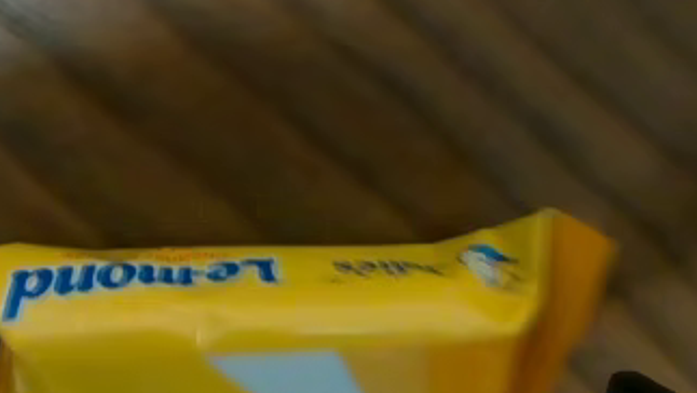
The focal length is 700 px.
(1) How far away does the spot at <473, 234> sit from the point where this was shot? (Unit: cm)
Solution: 10.3
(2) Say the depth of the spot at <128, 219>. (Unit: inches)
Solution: 3.6
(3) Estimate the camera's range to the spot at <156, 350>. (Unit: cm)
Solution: 7.5
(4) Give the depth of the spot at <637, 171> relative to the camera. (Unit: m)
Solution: 0.109
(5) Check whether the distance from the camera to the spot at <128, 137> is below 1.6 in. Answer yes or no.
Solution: No.
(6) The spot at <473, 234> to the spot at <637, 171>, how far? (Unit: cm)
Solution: 2.8
